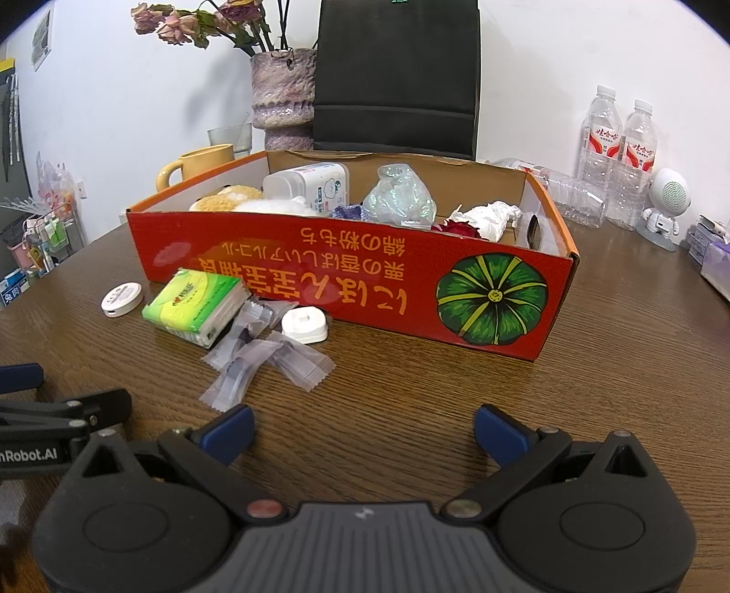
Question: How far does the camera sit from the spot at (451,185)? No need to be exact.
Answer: About 344 mm.

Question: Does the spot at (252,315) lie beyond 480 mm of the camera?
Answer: No.

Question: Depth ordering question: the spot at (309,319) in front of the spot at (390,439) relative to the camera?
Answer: No.

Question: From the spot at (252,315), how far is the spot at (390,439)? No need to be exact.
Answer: About 114 mm.

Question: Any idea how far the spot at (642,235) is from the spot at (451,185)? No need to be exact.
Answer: About 375 mm.

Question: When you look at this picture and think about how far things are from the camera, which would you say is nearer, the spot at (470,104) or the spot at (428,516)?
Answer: The spot at (428,516).

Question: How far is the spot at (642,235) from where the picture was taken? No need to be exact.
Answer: About 412 mm.

